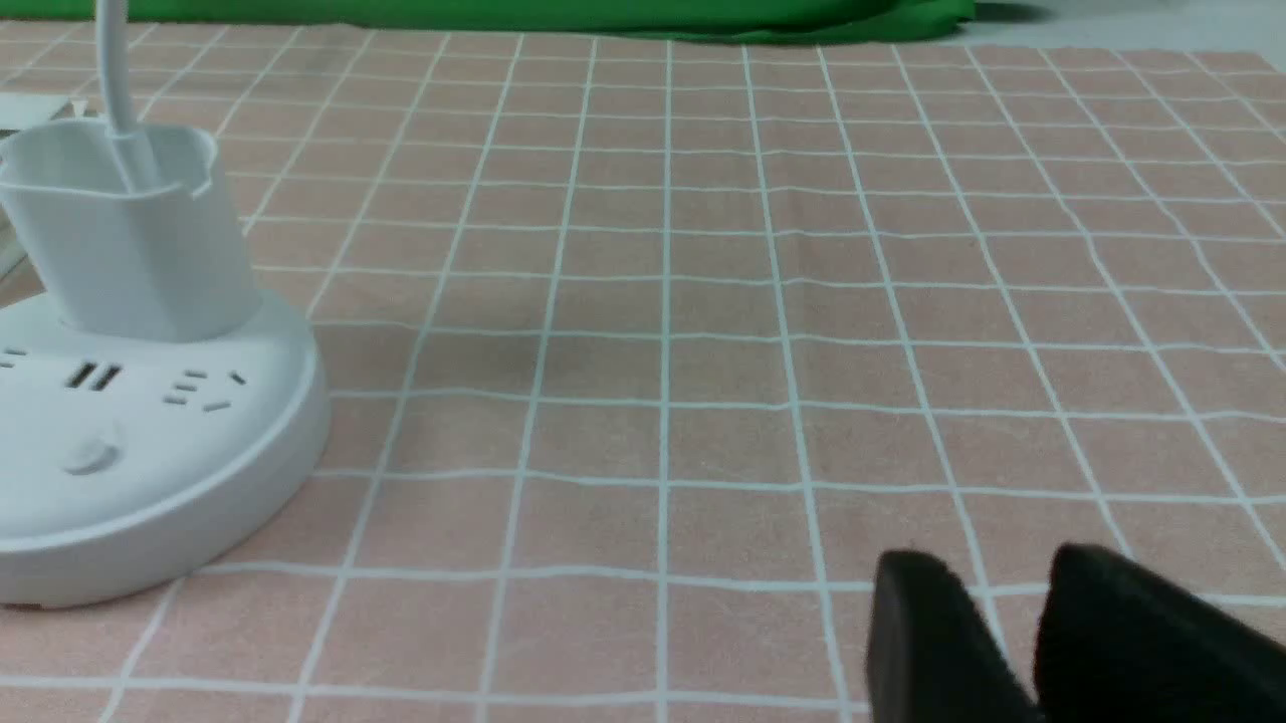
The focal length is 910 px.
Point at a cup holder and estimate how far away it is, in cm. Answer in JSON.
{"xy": [125, 231], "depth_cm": 28.1}
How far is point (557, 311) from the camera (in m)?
0.382
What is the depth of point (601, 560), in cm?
28.4
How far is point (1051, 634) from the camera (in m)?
0.103
